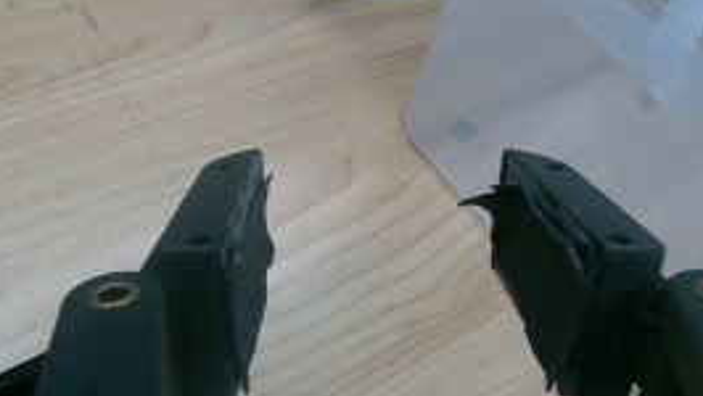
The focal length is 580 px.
Measured from the camera, pixel (667,352) is 7.1 cm away.
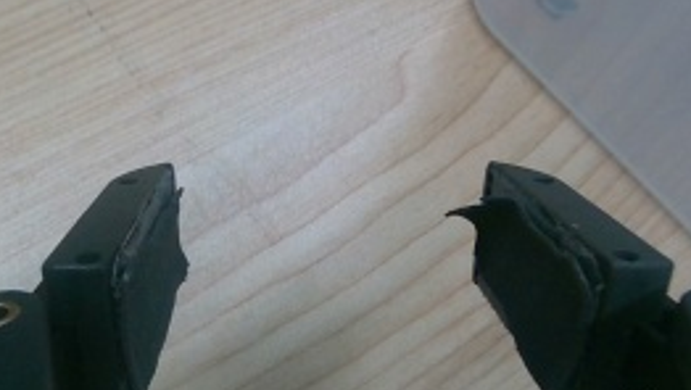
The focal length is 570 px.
Measured from the camera, pixel (251,22) is 17.0 cm away.
